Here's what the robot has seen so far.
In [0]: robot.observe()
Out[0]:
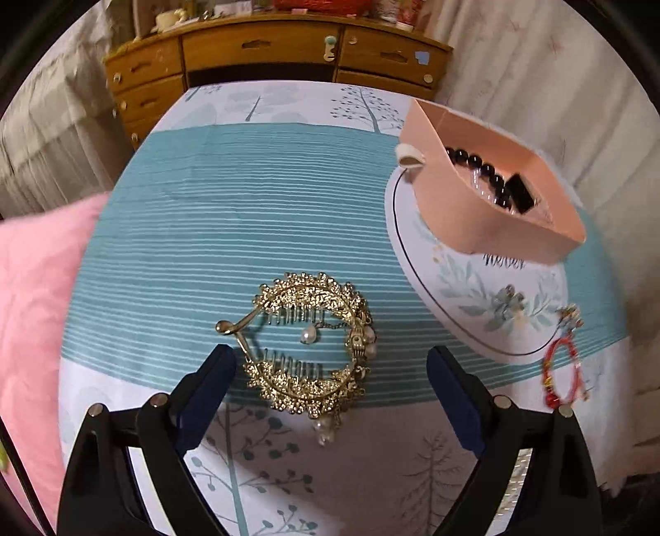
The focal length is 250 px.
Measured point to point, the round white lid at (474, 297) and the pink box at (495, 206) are 0.061m apart.
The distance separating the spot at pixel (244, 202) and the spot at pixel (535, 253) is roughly 0.230m.
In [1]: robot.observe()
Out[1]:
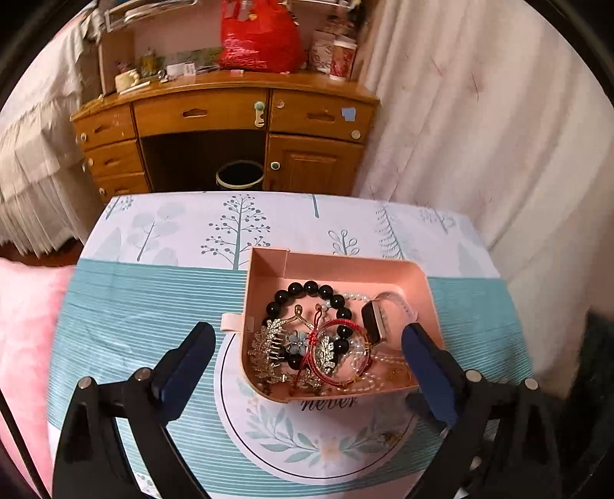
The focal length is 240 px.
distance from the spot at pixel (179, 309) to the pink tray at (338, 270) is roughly 0.167m
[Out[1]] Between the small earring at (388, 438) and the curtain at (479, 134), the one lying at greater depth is the curtain.
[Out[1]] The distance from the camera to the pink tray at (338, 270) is 0.237m.
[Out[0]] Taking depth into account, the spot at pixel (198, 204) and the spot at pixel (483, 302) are 0.205m apart.
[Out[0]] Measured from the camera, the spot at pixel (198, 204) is 0.153m away.
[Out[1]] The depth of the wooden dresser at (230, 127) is 0.664m.
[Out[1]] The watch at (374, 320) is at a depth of 0.208m.
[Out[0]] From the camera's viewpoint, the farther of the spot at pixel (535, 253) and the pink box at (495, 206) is the spot at pixel (535, 253).
